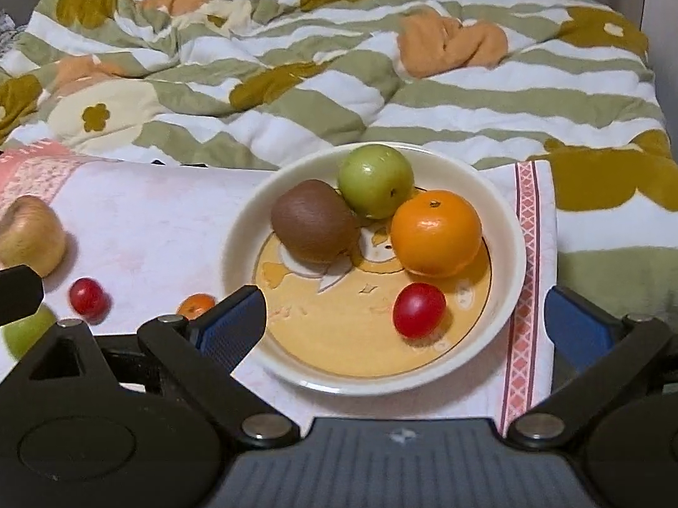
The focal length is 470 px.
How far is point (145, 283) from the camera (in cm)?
31.4
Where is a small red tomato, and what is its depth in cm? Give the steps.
Pixel: (417, 311)
Endpoints: (404, 336), (430, 284)
Apparent span = sqrt((430 - 404)^2 + (336 - 284)^2) = 58 px
True span: about 3.5 cm
Depth = focal length * true span / apparent span = 470 * 3.5 / 58 = 28.4 cm
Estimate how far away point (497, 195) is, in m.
0.318
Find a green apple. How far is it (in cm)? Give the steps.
Pixel: (376, 181)
Endpoints: (349, 205), (400, 153)
Apparent span = sqrt((400 - 349)^2 + (205 - 153)^2) = 73 px
True span: about 5.1 cm
Depth = focal length * true span / apparent span = 470 * 5.1 / 73 = 32.8 cm
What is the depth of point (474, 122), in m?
0.733
